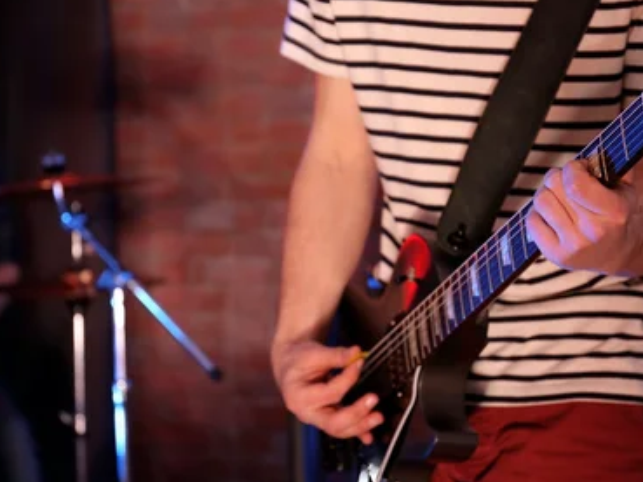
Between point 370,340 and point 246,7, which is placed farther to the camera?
point 246,7

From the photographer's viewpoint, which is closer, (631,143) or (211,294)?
(631,143)

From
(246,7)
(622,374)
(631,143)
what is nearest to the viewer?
(631,143)

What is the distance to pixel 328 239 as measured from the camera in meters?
2.17

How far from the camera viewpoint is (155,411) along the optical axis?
4479mm

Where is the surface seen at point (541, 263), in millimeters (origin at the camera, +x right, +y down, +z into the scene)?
(281, 29, 1849)

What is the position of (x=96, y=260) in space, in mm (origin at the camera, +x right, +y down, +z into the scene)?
(-702, 60, 4511)

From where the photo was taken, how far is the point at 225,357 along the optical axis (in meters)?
4.35

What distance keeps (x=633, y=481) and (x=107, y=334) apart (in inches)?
113

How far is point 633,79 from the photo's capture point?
73.6 inches

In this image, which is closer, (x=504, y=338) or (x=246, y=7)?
(x=504, y=338)

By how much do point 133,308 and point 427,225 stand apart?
2.61 meters

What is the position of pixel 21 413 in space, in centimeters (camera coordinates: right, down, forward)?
(-89, 51, 429)

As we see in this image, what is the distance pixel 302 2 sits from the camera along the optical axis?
2.22m

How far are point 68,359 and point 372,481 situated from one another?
8.31 feet

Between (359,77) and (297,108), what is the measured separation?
2.15 m

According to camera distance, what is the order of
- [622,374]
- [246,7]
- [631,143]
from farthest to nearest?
[246,7] → [622,374] → [631,143]

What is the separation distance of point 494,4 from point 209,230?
2490 millimetres

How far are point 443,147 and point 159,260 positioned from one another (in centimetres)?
255

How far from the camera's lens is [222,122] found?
169 inches

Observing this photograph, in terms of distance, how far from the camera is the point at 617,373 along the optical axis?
181 cm

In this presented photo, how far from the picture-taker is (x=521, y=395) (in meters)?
1.84

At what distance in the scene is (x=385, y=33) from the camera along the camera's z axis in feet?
6.64
